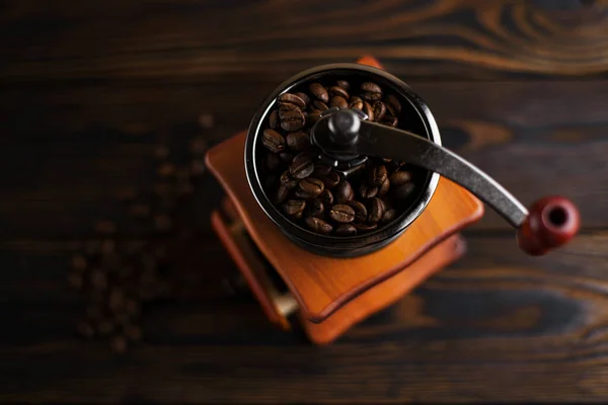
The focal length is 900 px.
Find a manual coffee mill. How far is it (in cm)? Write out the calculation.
Position in the image: (382, 251)
Edge pixels: (215, 230), (571, 203)
Size in pixels = √((571 − 215)² + (230 − 203)²) = 357 px
Physical size ≈ 19.2 cm
Distance from the camera = focal length × physical size ÷ size in pixels = 900 × 19.2 ÷ 357 = 48.4 cm
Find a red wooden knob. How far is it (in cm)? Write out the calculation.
Position in the image: (548, 225)
Edge pixels: (521, 248), (574, 204)
Size in pixels = √((574 − 521)² + (248 − 204)²) = 69 px
Physical size ≈ 3.0 cm
Distance from the camera = focal length × physical size ÷ size in pixels = 900 × 3.0 ÷ 69 = 39.1 cm
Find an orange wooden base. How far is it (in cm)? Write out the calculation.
Position in the image: (331, 276)
Edge pixels: (222, 242), (459, 256)
Size in pixels = √((459 − 222)² + (256 − 242)²) = 237 px
Physical size ≈ 13.0 cm
Distance from the camera = focal length × physical size ÷ size in pixels = 900 × 13.0 ÷ 237 = 49.4 cm
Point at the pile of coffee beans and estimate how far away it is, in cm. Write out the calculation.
Position in the image: (319, 179)
Edge pixels: (293, 92), (370, 230)
Size in pixels = √((370 − 293)² + (230 − 92)²) = 158 px
Physical size ≈ 7.8 cm
Distance from the camera = focal length × physical size ÷ size in pixels = 900 × 7.8 ÷ 158 = 44.4 cm
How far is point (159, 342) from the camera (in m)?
0.61
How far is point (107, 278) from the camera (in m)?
0.61
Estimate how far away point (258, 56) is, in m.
0.62
